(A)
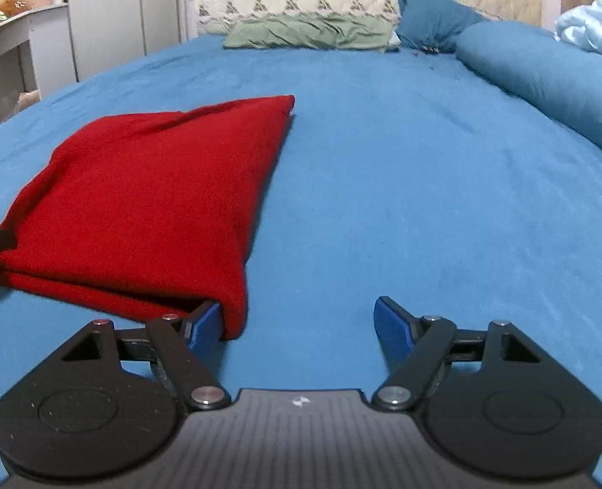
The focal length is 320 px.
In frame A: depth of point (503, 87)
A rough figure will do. About 61 cm.
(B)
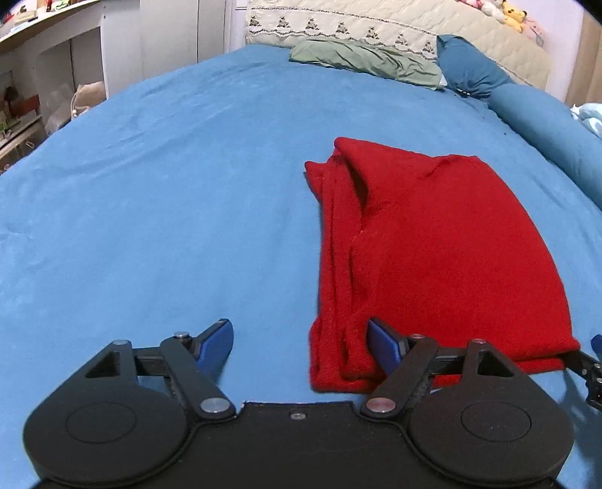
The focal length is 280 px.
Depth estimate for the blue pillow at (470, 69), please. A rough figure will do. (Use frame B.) About 92 cm.
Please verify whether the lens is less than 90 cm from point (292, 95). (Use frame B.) Yes.
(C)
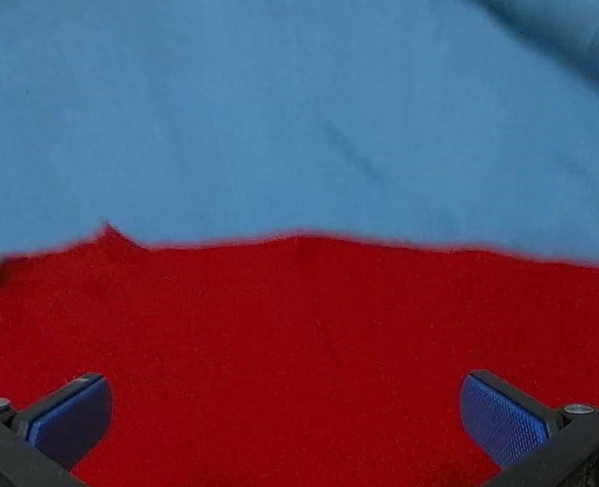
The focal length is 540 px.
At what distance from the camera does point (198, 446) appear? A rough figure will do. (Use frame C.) About 25 cm.
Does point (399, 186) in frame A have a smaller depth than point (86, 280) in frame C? Yes.
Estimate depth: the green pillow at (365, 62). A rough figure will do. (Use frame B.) About 85 cm.
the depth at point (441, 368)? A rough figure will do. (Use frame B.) About 9 cm.
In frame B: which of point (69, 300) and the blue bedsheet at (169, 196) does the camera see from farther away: The blue bedsheet at (169, 196).
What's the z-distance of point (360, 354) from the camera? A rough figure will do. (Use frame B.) About 12 cm.
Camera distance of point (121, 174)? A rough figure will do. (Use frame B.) About 23 cm.
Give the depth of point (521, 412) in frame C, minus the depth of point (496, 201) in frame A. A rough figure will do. -13 cm.
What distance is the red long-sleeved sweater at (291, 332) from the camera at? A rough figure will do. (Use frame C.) About 29 cm.
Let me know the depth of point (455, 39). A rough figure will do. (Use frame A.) About 102 cm.
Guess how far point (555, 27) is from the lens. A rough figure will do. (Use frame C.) About 40 cm.
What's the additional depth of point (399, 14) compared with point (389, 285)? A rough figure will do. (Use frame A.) About 98 cm.
